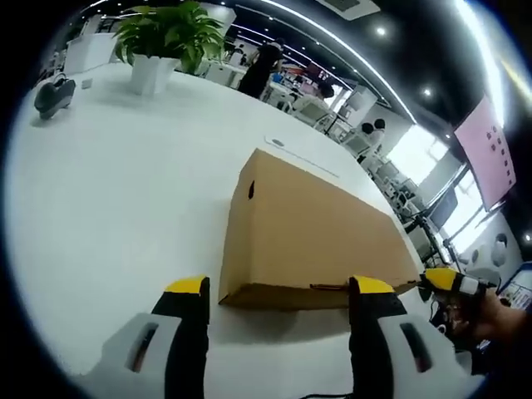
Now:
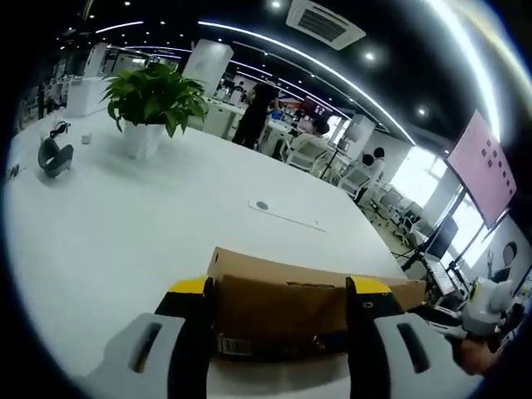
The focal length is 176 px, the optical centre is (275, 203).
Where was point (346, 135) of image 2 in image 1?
[347, 103]
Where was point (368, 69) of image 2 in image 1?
[377, 43]
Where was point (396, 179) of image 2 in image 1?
[393, 153]
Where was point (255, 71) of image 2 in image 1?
[257, 35]
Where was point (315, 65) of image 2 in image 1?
[322, 33]
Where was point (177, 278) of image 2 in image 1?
[192, 197]
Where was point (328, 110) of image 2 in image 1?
[331, 77]
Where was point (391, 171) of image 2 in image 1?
[389, 145]
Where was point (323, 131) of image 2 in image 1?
[327, 95]
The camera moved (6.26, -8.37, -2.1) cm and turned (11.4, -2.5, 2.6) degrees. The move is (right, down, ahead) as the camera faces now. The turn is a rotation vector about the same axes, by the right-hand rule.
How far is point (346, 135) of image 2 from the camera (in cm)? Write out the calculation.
In image 1: (347, 103)
Lens distortion: too large to triangulate
Depth ≈ 321.9 cm
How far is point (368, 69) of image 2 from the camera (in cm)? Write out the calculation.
In image 1: (377, 43)
Lens distortion: too large to triangulate
Depth ≈ 247.4 cm
